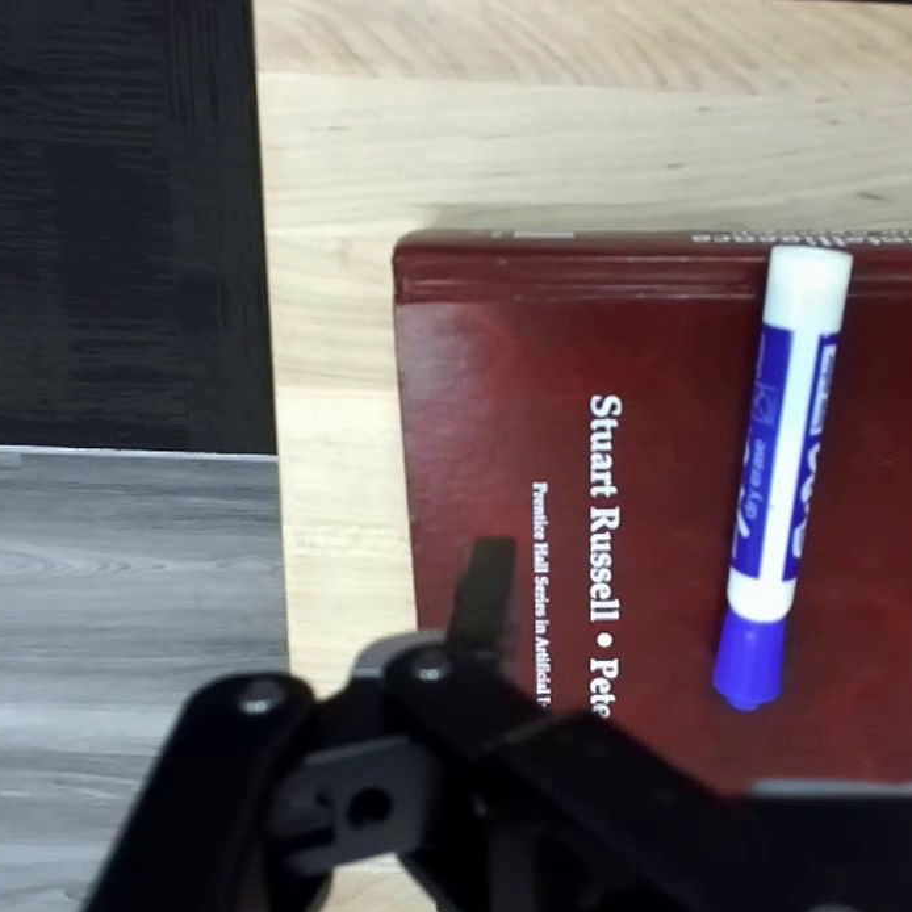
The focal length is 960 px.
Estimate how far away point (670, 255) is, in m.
0.236
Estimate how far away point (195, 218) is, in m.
1.081
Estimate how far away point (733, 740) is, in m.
0.276
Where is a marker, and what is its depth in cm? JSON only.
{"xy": [807, 291], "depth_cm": 22.0}
